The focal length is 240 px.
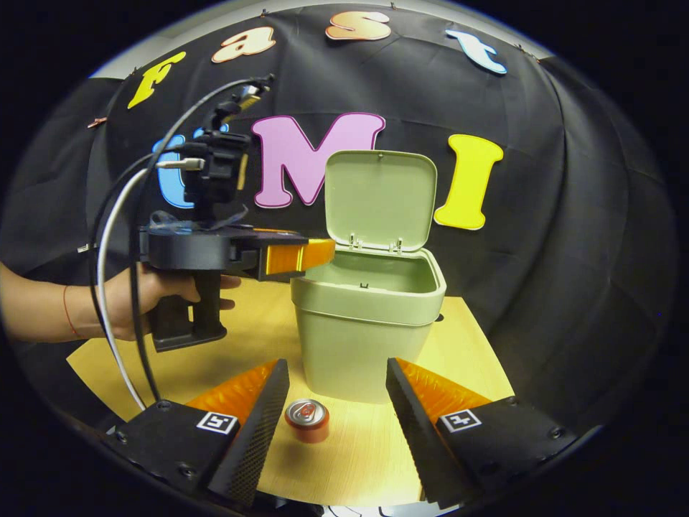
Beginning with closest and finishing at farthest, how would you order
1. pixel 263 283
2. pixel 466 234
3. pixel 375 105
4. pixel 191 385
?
pixel 191 385 → pixel 375 105 → pixel 466 234 → pixel 263 283

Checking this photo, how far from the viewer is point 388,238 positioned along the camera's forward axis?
16.27 inches

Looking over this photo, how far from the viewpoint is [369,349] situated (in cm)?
27.0

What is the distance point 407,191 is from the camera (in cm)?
36.2

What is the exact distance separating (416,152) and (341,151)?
251mm

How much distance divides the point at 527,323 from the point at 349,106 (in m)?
0.877

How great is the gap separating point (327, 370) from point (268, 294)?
0.479m

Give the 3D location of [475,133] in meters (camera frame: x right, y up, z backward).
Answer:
(0.338, 0.364, -0.436)

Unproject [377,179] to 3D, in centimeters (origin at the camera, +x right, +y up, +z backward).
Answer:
(5.5, 14.9, -36.4)

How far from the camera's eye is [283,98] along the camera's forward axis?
0.443 m

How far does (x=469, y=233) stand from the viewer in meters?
0.583

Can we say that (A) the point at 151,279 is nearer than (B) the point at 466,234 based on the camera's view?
Yes

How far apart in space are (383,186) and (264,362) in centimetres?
46.4

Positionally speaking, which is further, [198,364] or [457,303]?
[457,303]

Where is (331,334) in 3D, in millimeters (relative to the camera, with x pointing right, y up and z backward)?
(-15, -107, -275)

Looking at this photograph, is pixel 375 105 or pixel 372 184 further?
pixel 375 105

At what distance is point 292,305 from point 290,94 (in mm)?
686

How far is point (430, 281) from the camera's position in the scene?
0.315 metres

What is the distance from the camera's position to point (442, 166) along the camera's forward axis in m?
0.500

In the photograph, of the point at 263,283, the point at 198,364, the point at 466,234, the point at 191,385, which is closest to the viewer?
the point at 191,385

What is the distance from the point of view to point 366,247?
1.401ft

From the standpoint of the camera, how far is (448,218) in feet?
1.863

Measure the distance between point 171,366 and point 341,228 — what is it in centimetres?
51.8
